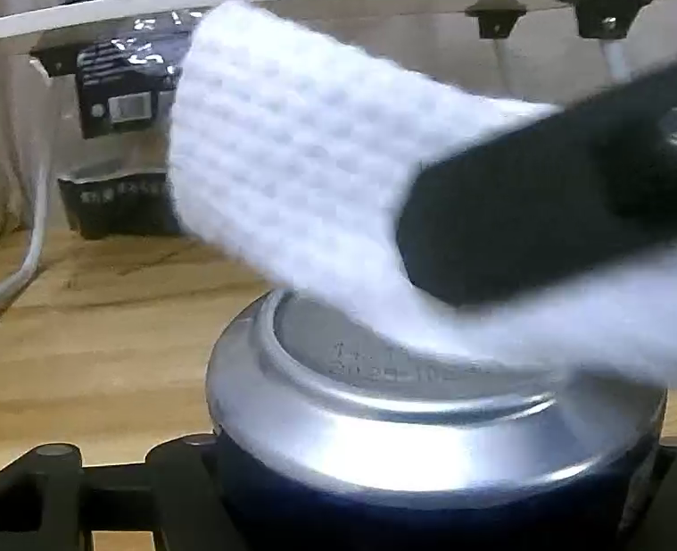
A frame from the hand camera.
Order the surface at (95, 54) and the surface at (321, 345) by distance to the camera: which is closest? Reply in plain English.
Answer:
Should be the surface at (321, 345).
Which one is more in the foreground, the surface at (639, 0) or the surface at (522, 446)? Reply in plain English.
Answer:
The surface at (522, 446) is closer.
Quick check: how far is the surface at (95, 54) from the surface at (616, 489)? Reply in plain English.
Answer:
Straight line: 67.4 cm.
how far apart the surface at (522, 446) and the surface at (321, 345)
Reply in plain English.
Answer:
3.1 cm or so.
